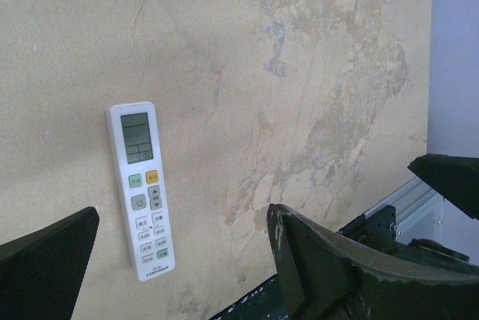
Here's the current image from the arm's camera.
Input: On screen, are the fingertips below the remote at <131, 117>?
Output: Yes.
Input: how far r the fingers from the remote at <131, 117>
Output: My estimate: 10 centimeters.
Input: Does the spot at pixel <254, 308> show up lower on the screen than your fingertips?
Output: Yes.
